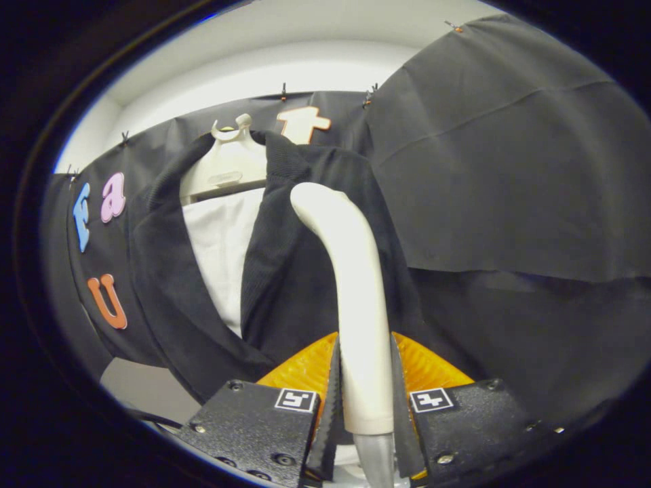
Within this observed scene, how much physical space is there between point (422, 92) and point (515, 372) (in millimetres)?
955

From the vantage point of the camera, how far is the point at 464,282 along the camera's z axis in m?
0.440

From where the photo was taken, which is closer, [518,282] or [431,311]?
[518,282]

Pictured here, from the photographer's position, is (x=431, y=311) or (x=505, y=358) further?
(x=431, y=311)

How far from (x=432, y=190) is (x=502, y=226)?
0.217 meters

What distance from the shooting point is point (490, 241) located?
14.57 inches

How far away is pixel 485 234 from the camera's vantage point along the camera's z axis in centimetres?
38.1

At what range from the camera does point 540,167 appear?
23.2 cm

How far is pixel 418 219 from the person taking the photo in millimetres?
548

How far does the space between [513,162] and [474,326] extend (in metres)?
0.465

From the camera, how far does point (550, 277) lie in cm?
24.0

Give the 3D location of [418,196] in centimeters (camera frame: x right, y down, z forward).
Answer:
(24.7, -15.2, 54.4)

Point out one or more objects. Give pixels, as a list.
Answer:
- white inner garment (221, 251)
- white wall (268, 68)
- cream plastic hanger (228, 166)
- dark knitted cardigan (298, 271)

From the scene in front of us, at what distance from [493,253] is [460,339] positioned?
1.034ft

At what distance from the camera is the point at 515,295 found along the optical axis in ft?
1.038

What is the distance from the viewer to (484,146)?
13.47 inches

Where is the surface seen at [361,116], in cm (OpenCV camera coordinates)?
(11.2, -58.5, 72.6)
